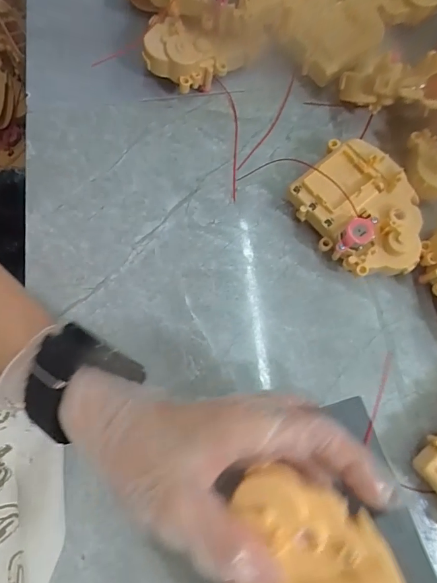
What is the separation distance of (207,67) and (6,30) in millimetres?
291

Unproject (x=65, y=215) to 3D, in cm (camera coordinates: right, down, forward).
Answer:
(-12.0, -5.9, 31.3)

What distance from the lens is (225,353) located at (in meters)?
0.29

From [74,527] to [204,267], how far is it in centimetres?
19.5

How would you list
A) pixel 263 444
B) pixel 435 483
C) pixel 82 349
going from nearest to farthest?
1. pixel 263 444
2. pixel 82 349
3. pixel 435 483

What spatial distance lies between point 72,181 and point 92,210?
3.3 centimetres

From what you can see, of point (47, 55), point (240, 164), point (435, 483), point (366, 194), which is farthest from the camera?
point (47, 55)

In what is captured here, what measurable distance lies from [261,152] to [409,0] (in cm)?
17.8

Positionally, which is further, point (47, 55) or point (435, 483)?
point (47, 55)

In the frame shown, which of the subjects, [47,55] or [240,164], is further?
[47,55]

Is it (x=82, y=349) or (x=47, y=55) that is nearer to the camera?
(x=82, y=349)

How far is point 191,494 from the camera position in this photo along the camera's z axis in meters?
0.17

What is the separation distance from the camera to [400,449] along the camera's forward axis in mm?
273

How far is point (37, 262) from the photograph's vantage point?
300mm

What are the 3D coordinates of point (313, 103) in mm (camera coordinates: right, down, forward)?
(80, -158, 336)

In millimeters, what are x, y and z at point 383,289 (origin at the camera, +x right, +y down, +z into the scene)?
(123, -2, 297)

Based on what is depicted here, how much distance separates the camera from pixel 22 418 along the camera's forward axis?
25.4 centimetres

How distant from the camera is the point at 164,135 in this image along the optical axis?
1.069ft

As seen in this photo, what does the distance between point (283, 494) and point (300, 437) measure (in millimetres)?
26

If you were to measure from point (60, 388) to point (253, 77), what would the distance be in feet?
0.95

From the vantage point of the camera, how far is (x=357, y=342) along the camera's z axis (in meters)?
0.29

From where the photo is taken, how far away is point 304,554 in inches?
6.82

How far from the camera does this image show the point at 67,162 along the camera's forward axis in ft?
1.08
